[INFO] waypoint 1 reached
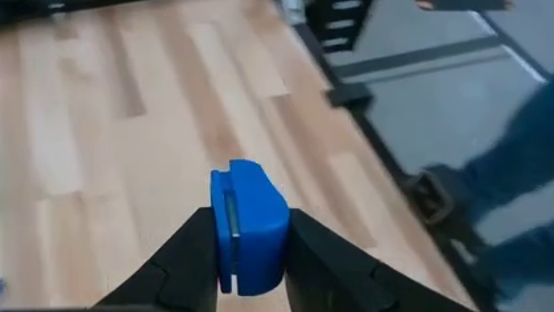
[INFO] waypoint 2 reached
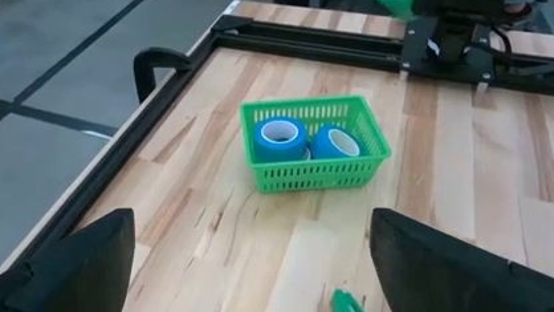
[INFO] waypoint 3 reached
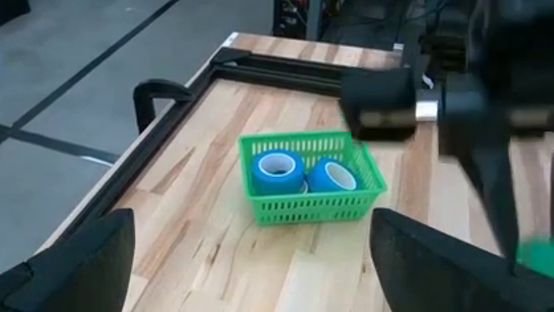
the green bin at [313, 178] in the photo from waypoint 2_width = 154 mm.
